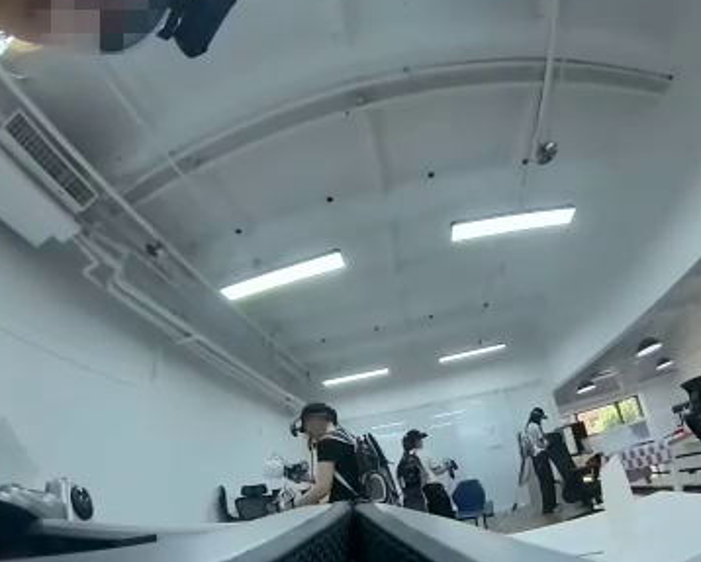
Of the spot at pixel [134, 181] and the spot at pixel [163, 310], the one farther from the camera is the spot at pixel [163, 310].
From the look of it, the spot at pixel [472, 400] is 17.2 feet from the camera.
Along the camera's viewing axis, the spot at pixel [347, 192] is 10.1 feet out.
The distance of the spot at pixel [198, 324] from the spot at pixel [163, 310] is about 3.5 feet.
The spot at pixel [171, 408] has a depth from the camera of 9.9 feet.
From the viewpoint of this photo, the spot at pixel [324, 376] is 19.2 feet away.
Relative to the camera, the spot at pixel [198, 324] sits at a depth of 12.3 feet.
